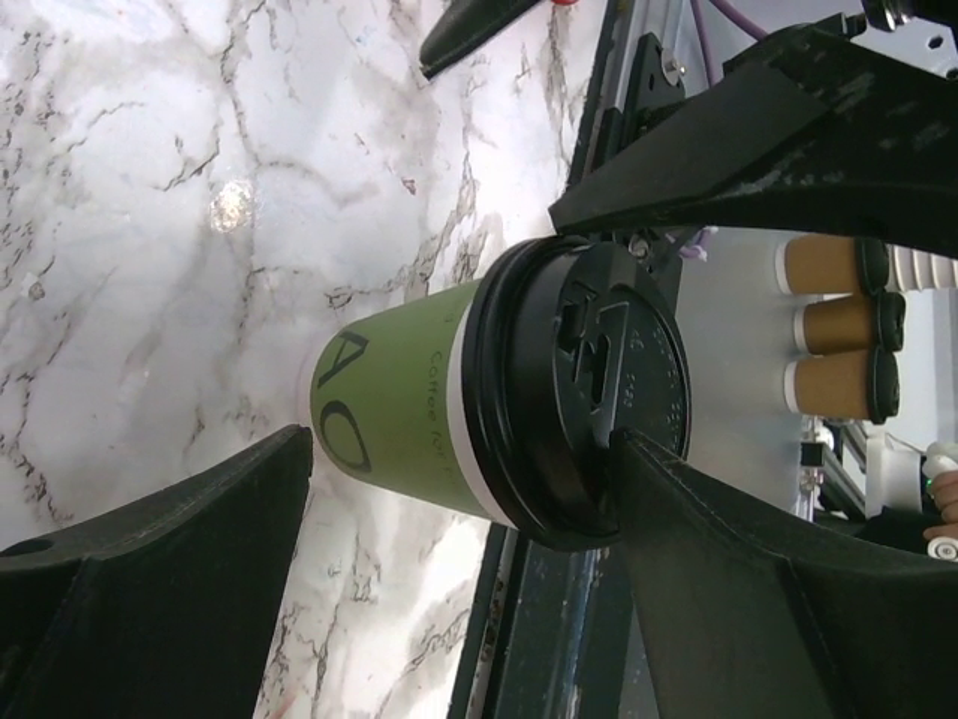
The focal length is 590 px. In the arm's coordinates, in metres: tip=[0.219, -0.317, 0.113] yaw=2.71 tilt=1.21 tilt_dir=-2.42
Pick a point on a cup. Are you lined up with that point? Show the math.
Cup: pixel (476, 397)
Spot straight below the gripper: (457, 440)
Gap right in the image ≈ -0.006 m, after correcting for the viewing angle (in raw pixels, the point is right of the landing spot)
Gap up in the image ≈ 0.009 m
Image right, in the arm's axes = (cos(yaw), sin(yaw)) = (cos(2.71), sin(2.71)) = (-0.908, 0.418)
Image up, in the arm's axes = (-sin(yaw), cos(yaw)) = (-0.418, -0.908)
Move = gap right * image right + gap up * image up = -0.006 * (-0.908, 0.418) + 0.009 * (-0.418, -0.908) = (0.002, -0.011) m
Target = tip + move = (0.219, -0.317) + (0.002, -0.011) = (0.221, -0.328) m
Length of the move = sqrt(0.002^2 + (-0.011)^2) = 0.011 m
Lined up (within 0.02 m)? 0.011 < 0.02, so yes
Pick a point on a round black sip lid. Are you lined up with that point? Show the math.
Round black sip lid: pixel (574, 355)
Spot straight below the gripper: (457, 440)
Gap right in the image ≈ 0.015 m
Gap up in the image ≈ 0.020 m
Image right, in the arm's axes = (cos(yaw), sin(yaw)) = (cos(2.71), sin(2.71)) = (-0.908, 0.418)
Image up, in the arm's axes = (-sin(yaw), cos(yaw)) = (-0.418, -0.908)
Move = gap right * image right + gap up * image up = 0.015 * (-0.908, 0.418) + 0.020 * (-0.418, -0.908) = (-0.022, -0.012) m
Target = tip + move = (0.219, -0.317) + (-0.022, -0.012) = (0.197, -0.329) m
Length of the move = sqrt((-0.022)^2 + (-0.012)^2) = 0.025 m
Lined up (within 0.02 m)? 0.025 >= 0.02, so no
